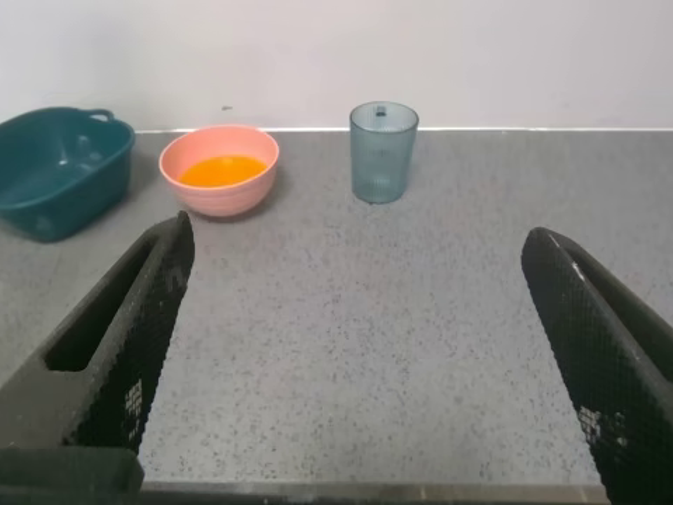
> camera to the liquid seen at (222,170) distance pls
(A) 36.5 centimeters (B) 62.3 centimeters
B
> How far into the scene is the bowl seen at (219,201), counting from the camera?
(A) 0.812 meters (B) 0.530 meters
B
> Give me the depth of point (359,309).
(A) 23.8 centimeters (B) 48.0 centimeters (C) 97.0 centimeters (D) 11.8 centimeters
B
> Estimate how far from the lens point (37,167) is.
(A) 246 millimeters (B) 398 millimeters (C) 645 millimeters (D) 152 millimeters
C
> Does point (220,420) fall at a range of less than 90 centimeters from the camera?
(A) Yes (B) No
A
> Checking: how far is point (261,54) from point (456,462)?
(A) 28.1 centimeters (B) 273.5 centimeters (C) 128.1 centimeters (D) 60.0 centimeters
D
